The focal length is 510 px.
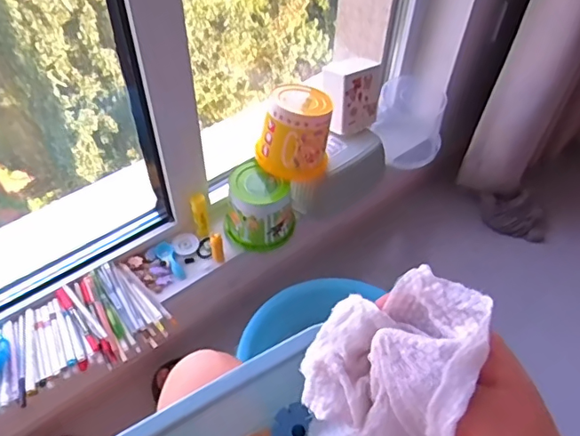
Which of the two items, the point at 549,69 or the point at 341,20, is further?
the point at 341,20

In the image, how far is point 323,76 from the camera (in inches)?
40.41

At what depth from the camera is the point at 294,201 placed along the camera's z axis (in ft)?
3.429

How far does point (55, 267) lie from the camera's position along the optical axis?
1000mm

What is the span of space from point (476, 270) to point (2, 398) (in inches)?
47.29

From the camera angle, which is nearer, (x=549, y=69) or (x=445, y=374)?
(x=445, y=374)

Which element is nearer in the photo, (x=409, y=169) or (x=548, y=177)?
(x=409, y=169)

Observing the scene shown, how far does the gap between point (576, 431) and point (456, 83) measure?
1.065 m

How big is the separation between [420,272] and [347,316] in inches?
1.84

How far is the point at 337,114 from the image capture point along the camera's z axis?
1035 millimetres

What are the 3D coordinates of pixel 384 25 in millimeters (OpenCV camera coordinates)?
(225, -461, 1233)

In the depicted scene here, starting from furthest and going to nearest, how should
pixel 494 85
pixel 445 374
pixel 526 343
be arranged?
pixel 526 343
pixel 494 85
pixel 445 374

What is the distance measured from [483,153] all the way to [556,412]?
81.5 cm

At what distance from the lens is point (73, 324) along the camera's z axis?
0.850m

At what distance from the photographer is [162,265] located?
95.3 centimetres

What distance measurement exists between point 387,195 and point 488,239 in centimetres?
40.0

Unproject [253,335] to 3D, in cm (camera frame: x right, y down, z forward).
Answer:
(-6.6, 20.9, 92.0)

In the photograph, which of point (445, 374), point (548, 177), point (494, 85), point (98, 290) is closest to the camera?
point (445, 374)

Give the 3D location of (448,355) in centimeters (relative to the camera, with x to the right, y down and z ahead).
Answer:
(7.5, 6.5, 24.4)

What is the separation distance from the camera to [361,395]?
26.6cm

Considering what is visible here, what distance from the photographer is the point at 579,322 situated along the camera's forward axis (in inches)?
53.28

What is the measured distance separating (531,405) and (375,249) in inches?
51.39

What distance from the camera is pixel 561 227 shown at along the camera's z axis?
1.298 metres
